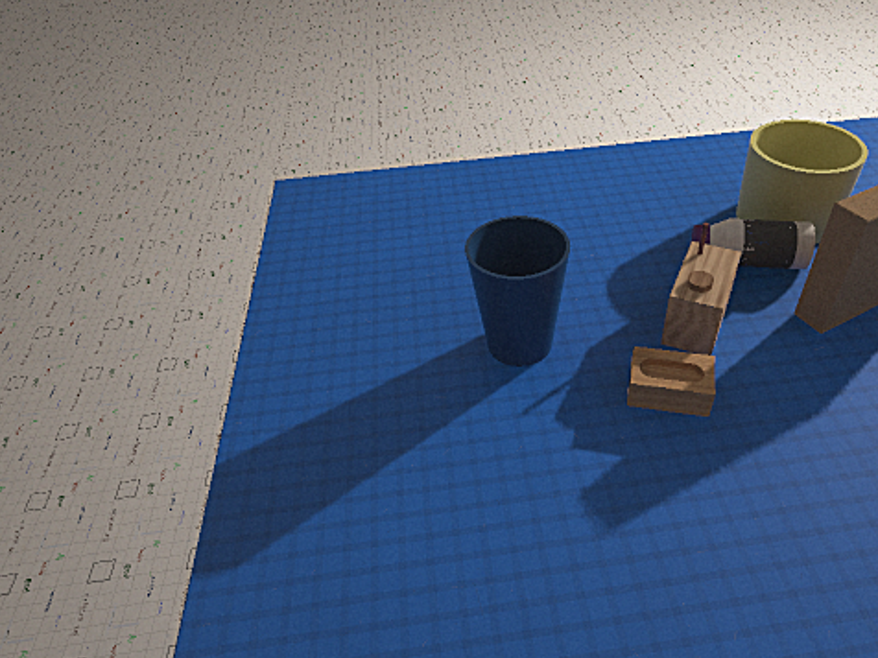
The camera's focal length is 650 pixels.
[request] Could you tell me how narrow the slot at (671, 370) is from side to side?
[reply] 2 cm
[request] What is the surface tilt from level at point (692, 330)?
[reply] 90 deg
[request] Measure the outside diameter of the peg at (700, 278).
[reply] 2 cm
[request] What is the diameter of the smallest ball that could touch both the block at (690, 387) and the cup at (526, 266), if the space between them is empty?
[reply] 7 cm
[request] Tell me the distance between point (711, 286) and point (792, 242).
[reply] 13 cm
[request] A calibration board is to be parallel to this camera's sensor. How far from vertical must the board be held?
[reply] 43 deg
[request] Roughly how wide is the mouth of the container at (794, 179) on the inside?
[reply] 10 cm
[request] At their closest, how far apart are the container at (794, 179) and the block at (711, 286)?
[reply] 10 cm
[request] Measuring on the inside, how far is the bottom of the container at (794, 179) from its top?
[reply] 8 cm
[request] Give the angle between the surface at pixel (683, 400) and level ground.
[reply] 89 deg
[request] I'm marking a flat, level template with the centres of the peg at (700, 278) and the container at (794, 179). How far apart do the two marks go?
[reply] 22 cm
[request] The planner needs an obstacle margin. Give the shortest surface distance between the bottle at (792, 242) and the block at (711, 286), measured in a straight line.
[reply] 3 cm
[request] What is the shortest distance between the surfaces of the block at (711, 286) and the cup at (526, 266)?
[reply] 9 cm
